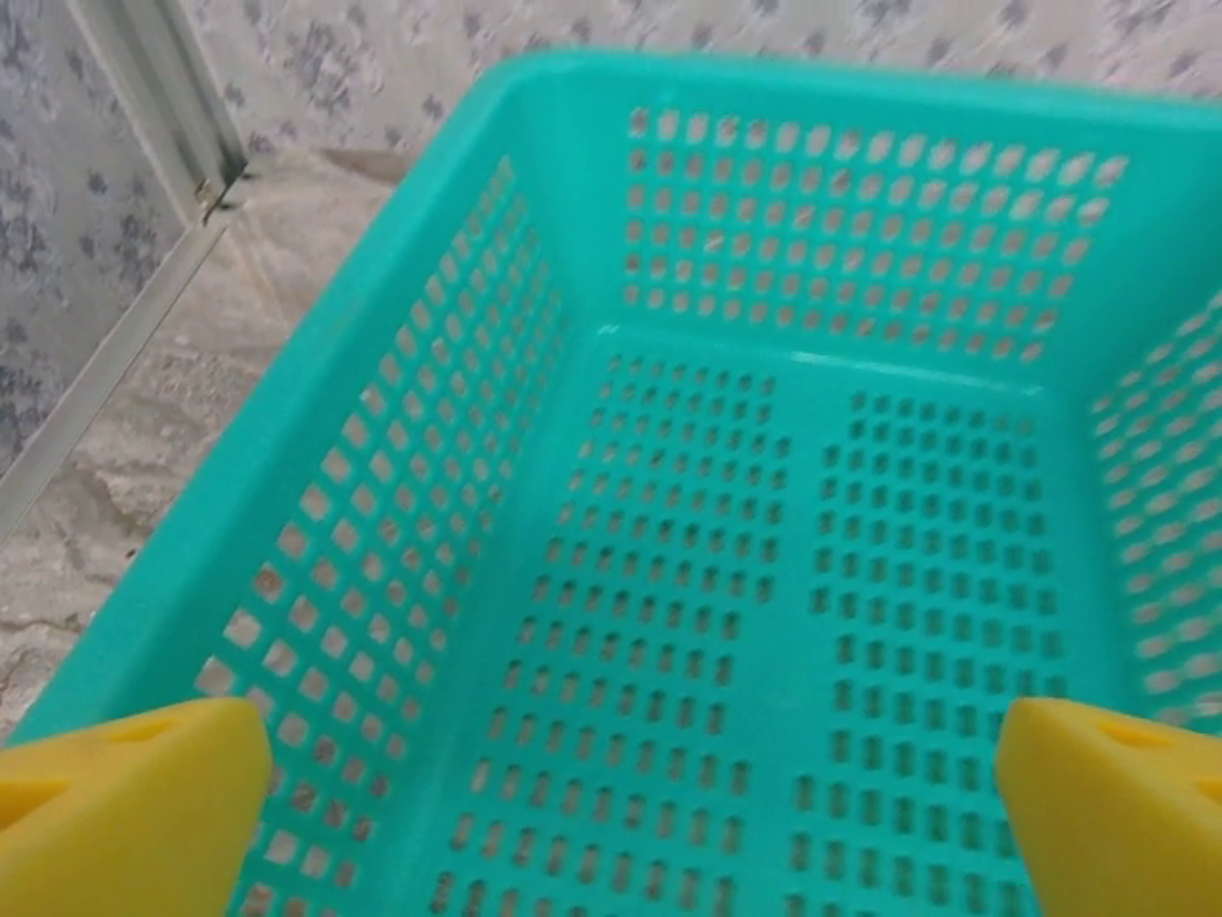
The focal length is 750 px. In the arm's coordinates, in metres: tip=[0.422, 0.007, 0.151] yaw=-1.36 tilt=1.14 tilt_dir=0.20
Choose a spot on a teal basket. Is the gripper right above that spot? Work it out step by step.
Teal basket: at (764, 79)
Spot straight below the gripper: (620, 911)
Offset right in the picture: about 0.046 m
Offset up in the picture: about 0.226 m
Picture right, in the arm's axes = (cos(yaw), sin(yaw)) = (cos(-1.36), sin(-1.36)) = (0.209, -0.978)
Picture up, in the arm's axes = (-sin(yaw), cos(yaw)) = (0.978, 0.209)
Move = offset right * picture right + offset up * picture up = 0.046 * (0.209, -0.978) + 0.226 * (0.978, 0.209) = (0.231, 0.002) m
New position = tip + move = (0.422, 0.007) + (0.231, 0.002) = (0.653, 0.009) m
Length of the move = sqrt(0.231^2 + 0.002^2) = 0.231 m
Lined up (within 0.02 m)? 0.231 >= 0.02, so no
